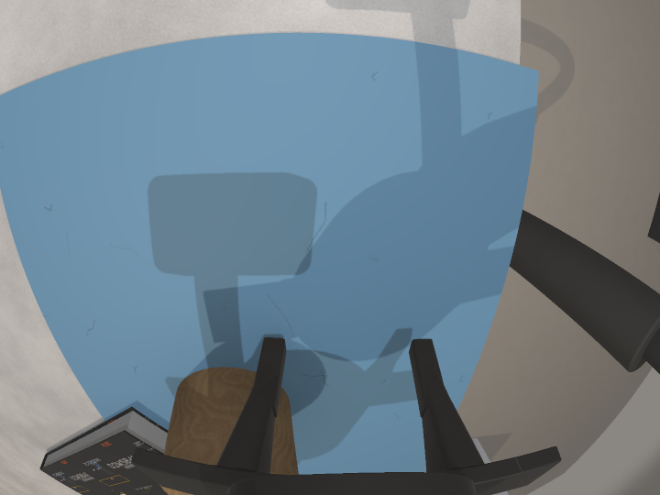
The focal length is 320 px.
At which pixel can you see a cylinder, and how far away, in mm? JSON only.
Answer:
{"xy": [216, 416], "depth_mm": 105}

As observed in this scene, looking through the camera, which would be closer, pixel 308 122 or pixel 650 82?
pixel 308 122

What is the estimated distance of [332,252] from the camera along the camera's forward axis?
0.115m

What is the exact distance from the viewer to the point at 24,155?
3.00 inches

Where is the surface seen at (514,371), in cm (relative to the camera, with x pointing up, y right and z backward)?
(-62.0, 92.2, -132.9)

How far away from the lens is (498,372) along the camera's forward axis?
1.293m

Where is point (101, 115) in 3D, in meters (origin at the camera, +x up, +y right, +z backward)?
(0.043, -0.075, -0.079)

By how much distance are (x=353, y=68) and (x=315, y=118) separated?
0.020 metres

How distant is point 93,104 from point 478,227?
150 mm

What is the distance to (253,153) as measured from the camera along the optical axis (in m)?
0.095

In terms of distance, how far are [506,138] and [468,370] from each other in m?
0.126

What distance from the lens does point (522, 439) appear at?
1844 millimetres

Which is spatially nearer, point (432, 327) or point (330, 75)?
point (330, 75)

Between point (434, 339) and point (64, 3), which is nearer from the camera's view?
point (64, 3)

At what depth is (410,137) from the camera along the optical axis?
102 mm

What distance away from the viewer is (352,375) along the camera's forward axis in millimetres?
145

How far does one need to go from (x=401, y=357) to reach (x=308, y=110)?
0.116 m

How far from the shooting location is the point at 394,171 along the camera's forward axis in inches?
4.17
